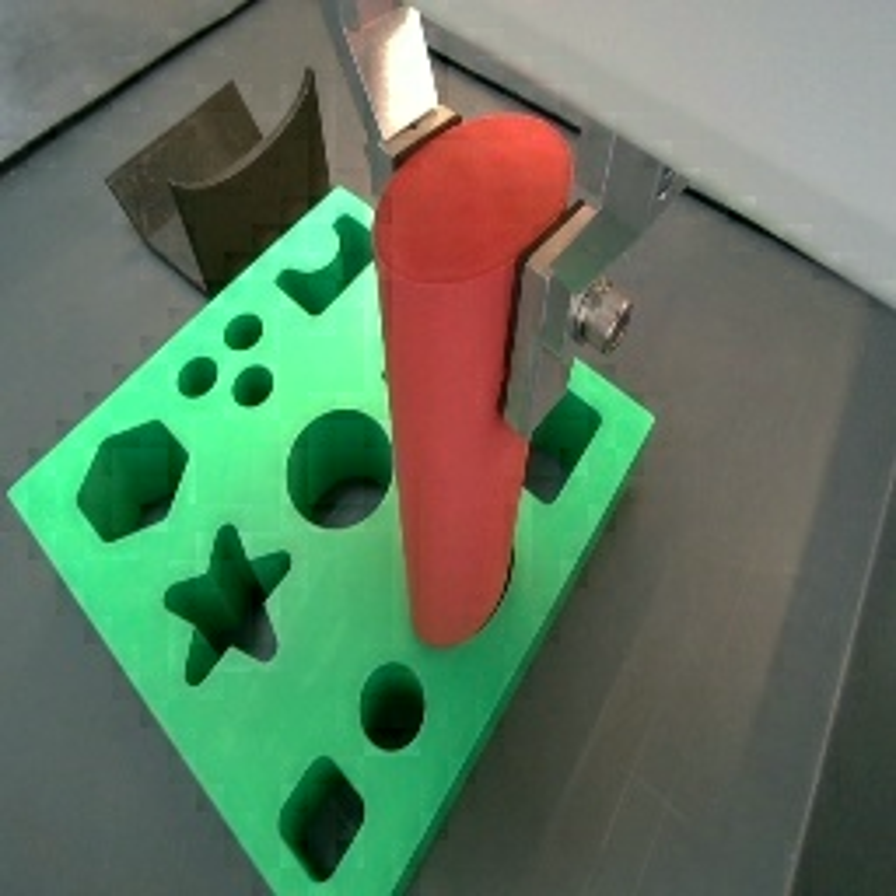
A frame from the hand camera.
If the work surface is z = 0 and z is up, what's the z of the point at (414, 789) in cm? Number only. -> 4.9
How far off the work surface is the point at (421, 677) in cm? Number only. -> 4.9
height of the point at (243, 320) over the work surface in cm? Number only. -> 4.6
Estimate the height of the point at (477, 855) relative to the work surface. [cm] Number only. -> 0.0
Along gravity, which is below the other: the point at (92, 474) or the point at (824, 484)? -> point at (824, 484)
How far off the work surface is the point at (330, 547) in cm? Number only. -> 4.9
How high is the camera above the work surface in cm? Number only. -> 27.4
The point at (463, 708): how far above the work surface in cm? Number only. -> 4.9
